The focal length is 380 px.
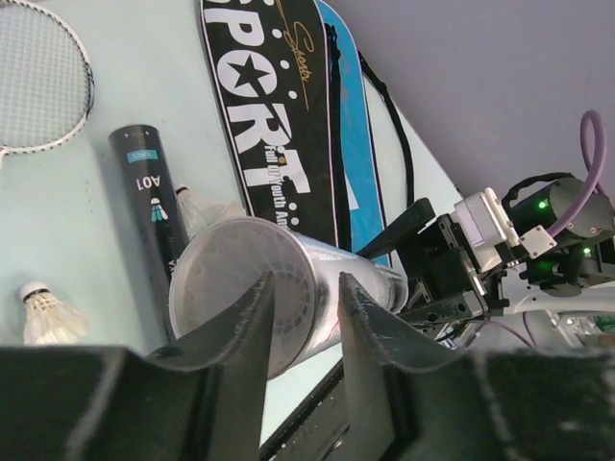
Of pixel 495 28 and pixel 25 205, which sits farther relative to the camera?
pixel 495 28

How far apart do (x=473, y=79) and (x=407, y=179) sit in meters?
0.24

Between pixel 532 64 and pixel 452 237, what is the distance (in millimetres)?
526

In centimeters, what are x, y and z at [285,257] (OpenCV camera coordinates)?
(-1.0, 0.9, 14.3)

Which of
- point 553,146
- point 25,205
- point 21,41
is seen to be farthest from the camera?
point 553,146

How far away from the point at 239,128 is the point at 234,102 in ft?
0.16

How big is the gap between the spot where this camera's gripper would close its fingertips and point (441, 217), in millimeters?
235

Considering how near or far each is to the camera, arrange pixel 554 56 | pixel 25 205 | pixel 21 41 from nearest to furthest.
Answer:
pixel 25 205
pixel 21 41
pixel 554 56

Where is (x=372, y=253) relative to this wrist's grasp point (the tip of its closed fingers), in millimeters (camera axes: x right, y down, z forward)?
(65, 2, 234)

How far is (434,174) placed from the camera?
822 mm

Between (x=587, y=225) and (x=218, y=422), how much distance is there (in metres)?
0.35

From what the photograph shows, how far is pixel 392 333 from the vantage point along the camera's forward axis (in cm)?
8.7

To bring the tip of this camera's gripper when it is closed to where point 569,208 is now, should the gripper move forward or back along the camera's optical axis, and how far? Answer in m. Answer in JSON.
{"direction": "forward", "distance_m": 0.149}

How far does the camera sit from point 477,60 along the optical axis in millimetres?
729

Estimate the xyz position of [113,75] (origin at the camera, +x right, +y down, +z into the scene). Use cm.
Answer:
(-29.9, -23.9, 56.3)

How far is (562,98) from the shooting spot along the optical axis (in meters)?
0.67

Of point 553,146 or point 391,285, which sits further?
point 553,146

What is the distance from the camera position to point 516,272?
555 mm

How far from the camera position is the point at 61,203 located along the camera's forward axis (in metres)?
0.48

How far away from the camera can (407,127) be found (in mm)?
820

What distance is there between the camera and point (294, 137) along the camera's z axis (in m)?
0.65

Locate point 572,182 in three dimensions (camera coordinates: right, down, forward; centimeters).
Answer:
(22.7, -4.4, 32.3)

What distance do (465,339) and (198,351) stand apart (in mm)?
743

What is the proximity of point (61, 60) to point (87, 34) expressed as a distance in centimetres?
6.4

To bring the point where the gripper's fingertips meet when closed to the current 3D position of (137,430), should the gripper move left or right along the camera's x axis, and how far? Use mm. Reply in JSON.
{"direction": "left", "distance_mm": 20}

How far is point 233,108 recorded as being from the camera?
625 mm

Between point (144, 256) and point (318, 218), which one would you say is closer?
point (144, 256)
